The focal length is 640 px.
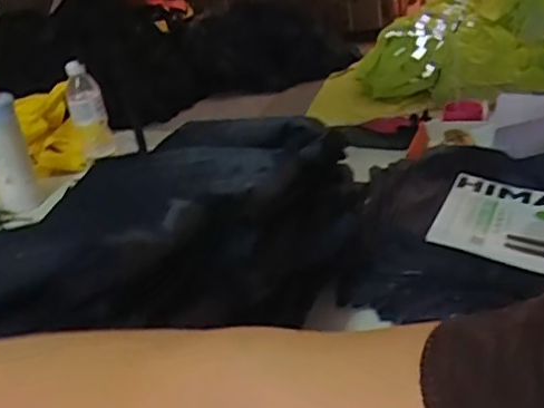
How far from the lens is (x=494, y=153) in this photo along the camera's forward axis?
3.365ft

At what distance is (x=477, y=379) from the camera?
0.20m

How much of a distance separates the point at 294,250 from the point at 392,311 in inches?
5.83

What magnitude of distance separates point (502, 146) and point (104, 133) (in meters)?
0.71

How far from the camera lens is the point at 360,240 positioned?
0.77 meters

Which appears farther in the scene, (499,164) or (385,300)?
(499,164)

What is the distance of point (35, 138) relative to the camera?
4.185 ft

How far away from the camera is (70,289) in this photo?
42.7 centimetres

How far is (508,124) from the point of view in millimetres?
967

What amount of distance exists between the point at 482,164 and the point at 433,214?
0.557 ft

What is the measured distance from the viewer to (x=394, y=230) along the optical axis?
0.80 m

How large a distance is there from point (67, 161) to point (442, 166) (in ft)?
2.37

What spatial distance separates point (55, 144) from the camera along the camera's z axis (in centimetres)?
125.7

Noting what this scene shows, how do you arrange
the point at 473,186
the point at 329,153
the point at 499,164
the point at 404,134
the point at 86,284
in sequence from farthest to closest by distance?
the point at 404,134 → the point at 499,164 → the point at 473,186 → the point at 329,153 → the point at 86,284

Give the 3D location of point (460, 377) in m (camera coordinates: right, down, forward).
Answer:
(0.060, 0.055, 0.204)

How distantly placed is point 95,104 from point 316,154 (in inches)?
23.75

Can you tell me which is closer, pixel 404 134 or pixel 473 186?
pixel 473 186

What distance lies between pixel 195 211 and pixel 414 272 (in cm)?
31.8

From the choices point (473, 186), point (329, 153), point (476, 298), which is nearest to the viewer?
point (476, 298)

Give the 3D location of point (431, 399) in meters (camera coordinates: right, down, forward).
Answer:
(0.050, 0.062, 0.202)

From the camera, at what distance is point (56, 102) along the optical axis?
127.9 cm

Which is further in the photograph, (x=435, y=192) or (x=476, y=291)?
(x=435, y=192)

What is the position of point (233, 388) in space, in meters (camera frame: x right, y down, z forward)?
(-0.015, 0.073, 0.252)
